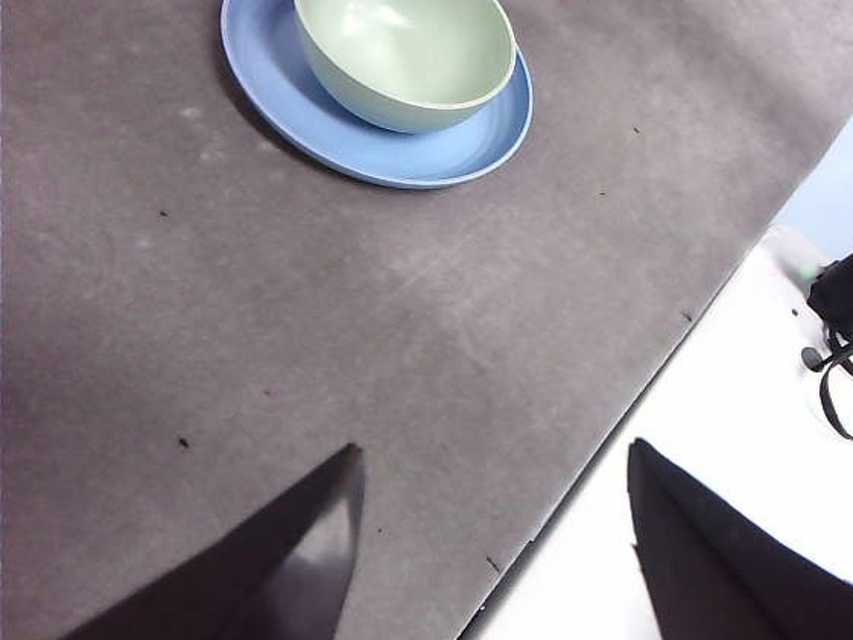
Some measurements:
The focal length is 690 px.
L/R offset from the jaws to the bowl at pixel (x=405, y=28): Left: 65 mm
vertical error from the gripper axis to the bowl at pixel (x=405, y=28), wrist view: Up: 77 mm
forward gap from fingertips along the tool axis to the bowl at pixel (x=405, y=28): 411 mm
